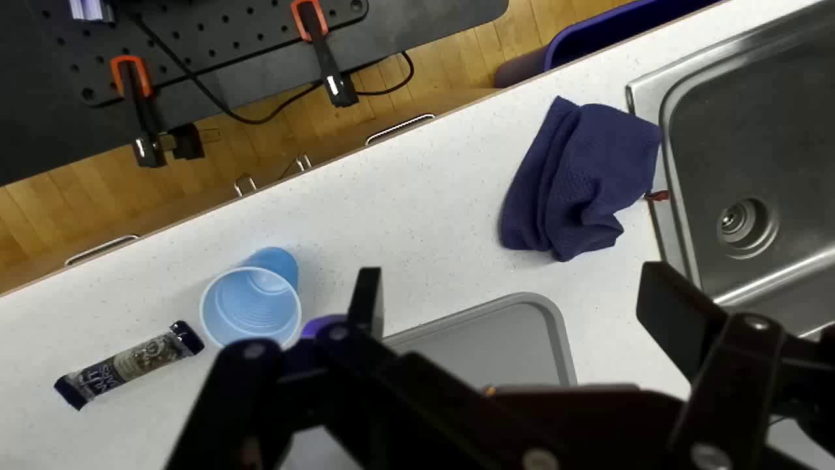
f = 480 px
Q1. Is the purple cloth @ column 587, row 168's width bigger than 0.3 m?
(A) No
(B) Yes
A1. A

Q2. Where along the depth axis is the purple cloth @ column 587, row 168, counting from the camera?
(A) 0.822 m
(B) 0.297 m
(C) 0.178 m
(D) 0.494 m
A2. D

